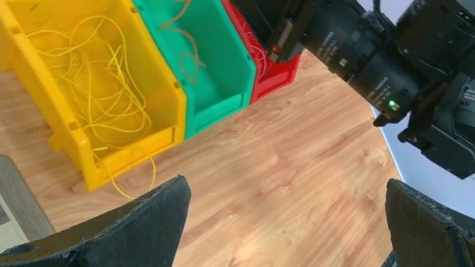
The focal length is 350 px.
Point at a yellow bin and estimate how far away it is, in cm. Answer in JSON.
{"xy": [84, 67], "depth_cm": 38.2}
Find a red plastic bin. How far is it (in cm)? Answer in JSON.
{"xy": [276, 74], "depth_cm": 55.0}
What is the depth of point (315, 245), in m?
0.570
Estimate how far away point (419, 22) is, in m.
0.246
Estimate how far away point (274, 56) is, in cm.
32.2
